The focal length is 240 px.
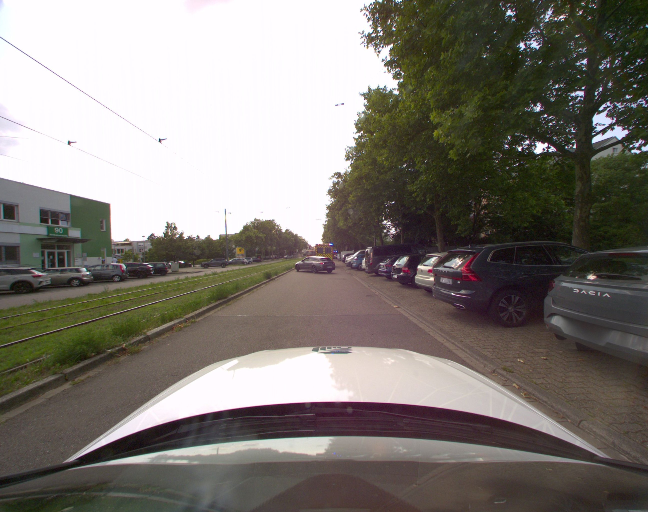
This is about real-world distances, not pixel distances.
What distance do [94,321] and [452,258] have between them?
29.6ft

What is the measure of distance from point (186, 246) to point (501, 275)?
154 ft

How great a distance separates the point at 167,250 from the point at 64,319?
38734 mm

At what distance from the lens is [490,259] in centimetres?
495

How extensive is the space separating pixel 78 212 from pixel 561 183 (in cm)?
4510

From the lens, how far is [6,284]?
13.9m

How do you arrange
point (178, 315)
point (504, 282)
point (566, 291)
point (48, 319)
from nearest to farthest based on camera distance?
point (566, 291) < point (504, 282) < point (178, 315) < point (48, 319)

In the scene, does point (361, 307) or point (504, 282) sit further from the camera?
point (361, 307)

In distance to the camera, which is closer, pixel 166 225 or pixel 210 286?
pixel 210 286

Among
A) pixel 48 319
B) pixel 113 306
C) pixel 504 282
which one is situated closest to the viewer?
pixel 504 282

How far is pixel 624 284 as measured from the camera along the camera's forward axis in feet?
8.43

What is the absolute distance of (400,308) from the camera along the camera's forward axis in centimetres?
687

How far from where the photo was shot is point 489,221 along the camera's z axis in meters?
23.4

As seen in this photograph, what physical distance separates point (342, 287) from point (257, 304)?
490 centimetres

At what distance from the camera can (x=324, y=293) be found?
31.7 feet

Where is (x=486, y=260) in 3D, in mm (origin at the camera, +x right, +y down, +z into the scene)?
(3186, 113, 4881)

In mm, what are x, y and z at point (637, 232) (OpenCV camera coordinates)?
(18060, -1258, 14170)

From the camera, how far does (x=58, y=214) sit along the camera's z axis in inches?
1059

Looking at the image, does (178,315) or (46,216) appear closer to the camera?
(178,315)

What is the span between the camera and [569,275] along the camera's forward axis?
10.6ft

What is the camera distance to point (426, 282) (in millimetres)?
7930

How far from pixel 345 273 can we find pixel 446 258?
14.4 meters

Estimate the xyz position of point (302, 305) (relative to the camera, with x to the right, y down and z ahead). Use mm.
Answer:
(-793, 1531, 7458)
